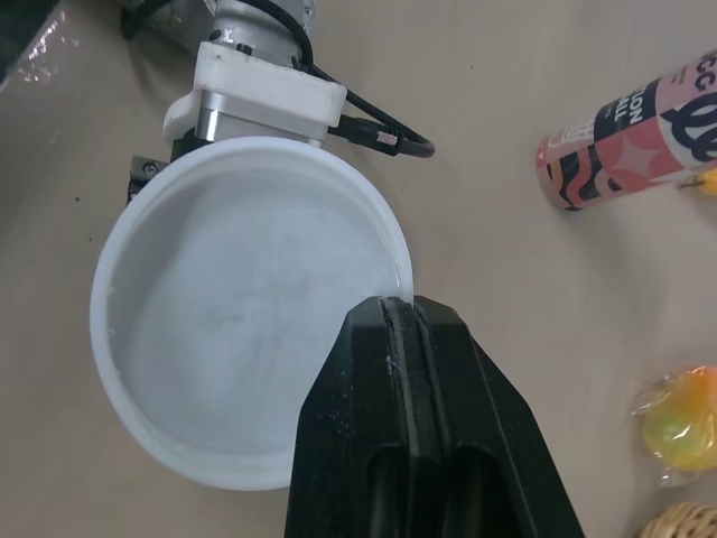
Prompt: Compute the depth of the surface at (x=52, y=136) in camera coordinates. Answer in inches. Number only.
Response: 7.8

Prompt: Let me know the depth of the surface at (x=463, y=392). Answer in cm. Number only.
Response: 6.2

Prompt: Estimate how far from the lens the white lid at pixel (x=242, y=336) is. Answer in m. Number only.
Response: 0.107

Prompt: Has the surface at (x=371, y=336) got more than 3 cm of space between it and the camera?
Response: yep

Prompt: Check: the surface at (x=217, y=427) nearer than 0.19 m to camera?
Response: yep

